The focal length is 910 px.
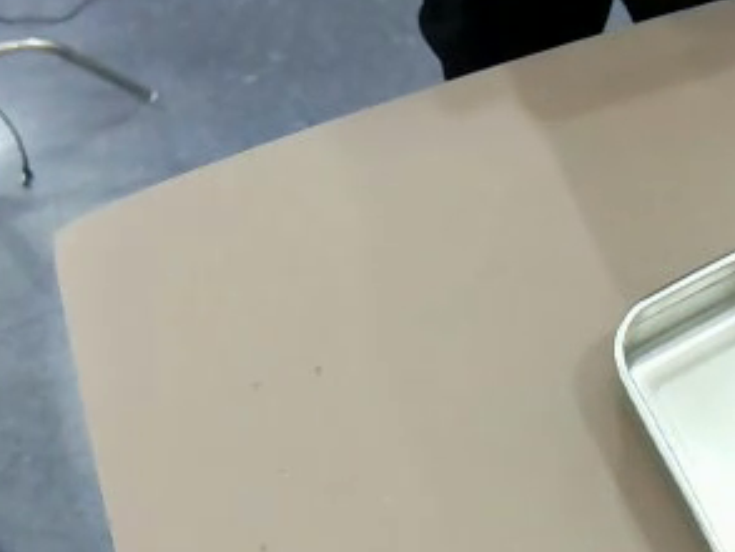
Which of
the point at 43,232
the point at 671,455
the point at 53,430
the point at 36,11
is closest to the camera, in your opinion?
the point at 671,455

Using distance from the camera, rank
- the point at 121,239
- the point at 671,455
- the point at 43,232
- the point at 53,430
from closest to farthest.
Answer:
1. the point at 671,455
2. the point at 121,239
3. the point at 53,430
4. the point at 43,232

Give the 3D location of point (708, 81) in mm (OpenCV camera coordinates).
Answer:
(199, -117, 503)

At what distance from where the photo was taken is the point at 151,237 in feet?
1.676

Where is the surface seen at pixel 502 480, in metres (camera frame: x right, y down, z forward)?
(0.066, 0.099, 0.431)

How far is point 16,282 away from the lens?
1.542 meters

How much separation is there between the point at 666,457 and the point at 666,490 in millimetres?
42

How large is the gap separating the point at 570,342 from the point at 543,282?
3.6cm

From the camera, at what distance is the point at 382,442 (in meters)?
0.447

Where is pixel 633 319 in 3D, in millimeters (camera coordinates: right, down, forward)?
(121, 18, 403)

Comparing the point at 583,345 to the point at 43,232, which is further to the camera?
the point at 43,232

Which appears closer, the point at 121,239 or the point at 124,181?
the point at 121,239

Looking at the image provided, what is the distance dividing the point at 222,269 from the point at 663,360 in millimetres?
240

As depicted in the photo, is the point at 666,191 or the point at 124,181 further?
the point at 124,181

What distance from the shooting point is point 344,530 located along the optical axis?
432 millimetres

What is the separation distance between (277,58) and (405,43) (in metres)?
0.234

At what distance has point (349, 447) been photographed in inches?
17.66

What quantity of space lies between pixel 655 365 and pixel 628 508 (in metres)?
0.074

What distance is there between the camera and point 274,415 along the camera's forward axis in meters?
0.460

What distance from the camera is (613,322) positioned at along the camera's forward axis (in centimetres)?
45.5

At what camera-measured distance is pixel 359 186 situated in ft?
1.659

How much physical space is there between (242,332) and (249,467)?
7.4 centimetres

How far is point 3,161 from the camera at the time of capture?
5.468 feet
